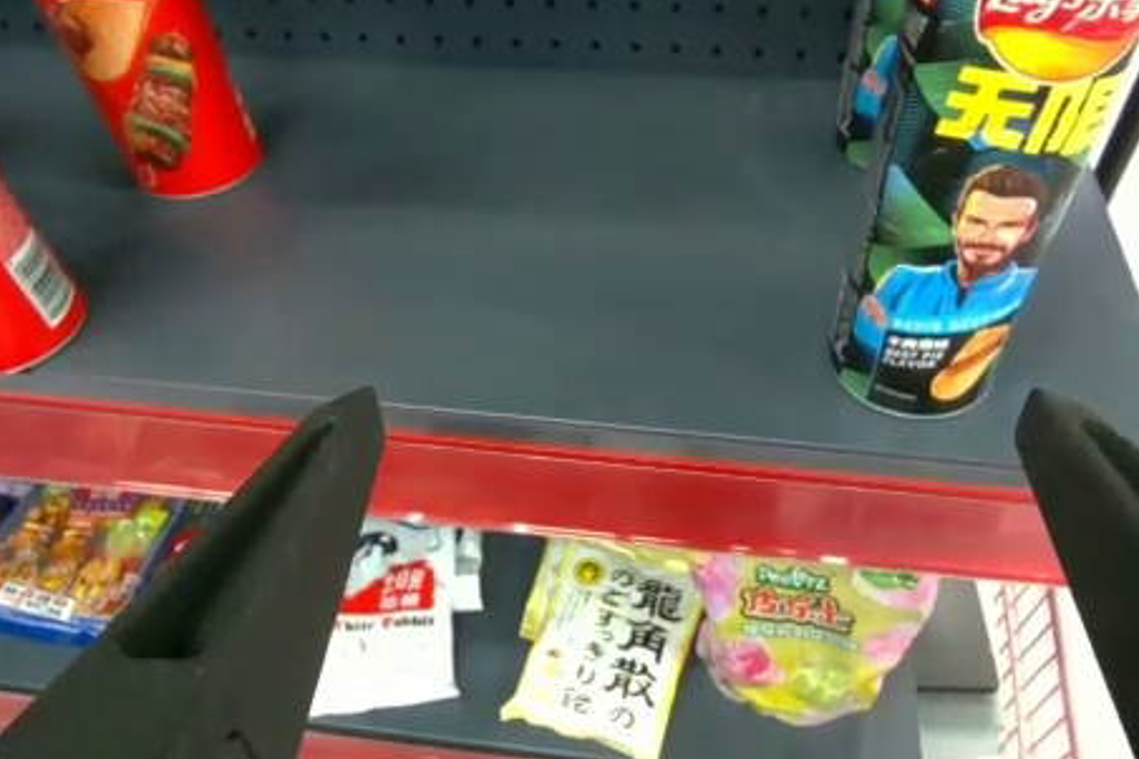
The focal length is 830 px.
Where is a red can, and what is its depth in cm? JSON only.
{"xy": [134, 34], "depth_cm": 35.7}
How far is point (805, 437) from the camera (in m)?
0.312
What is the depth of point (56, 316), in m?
0.343
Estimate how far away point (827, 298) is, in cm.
36.4
